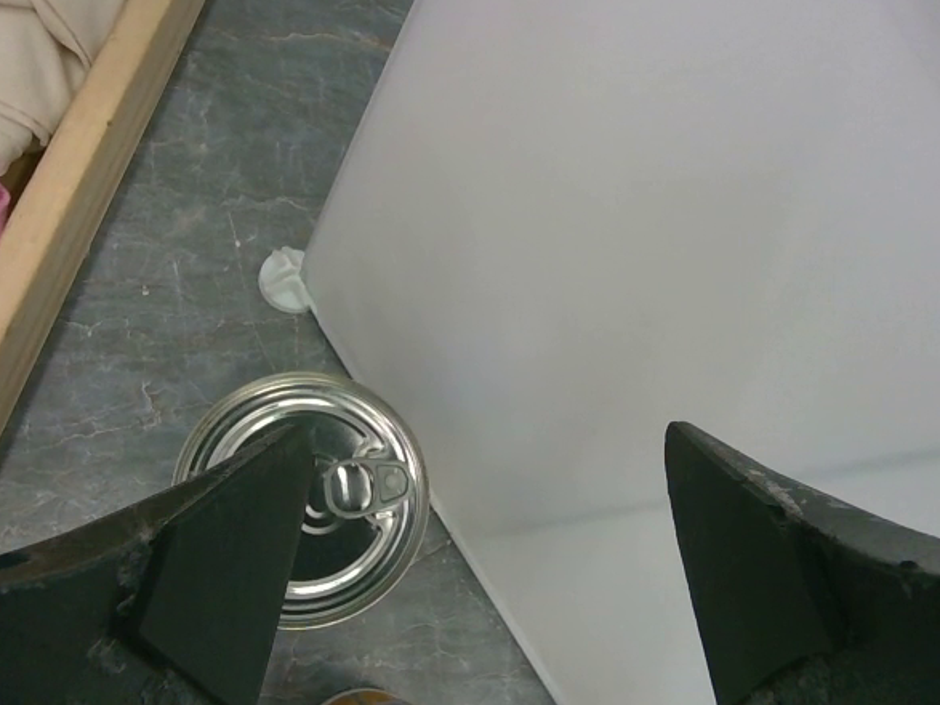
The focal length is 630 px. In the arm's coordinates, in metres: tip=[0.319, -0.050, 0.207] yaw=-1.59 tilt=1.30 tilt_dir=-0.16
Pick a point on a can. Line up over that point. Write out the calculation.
Can: at (365, 515)
Where the gripper would land: (375, 495)
Error right in the image ≈ -0.002 m
Error up in the image ≈ -0.007 m
Image right, in the arm's axes = (cos(yaw), sin(yaw)) = (cos(-1.59), sin(-1.59)) = (-0.019, -1.000)
Image up, in the arm's axes = (-sin(yaw), cos(yaw)) = (1.000, -0.019)
Move = error right × image right + error up × image up = -0.002 × (-0.019, -1.000) + (-0.007) × (1.000, -0.019) = (-0.007, 0.002) m
New position = tip + move = (0.319, -0.050) + (-0.007, 0.002) = (0.312, -0.048) m
Length of the move = √((-0.007)² + 0.002²) = 0.007 m
Lined up already (within 0.02 m)? 0.007 < 0.02, so yes
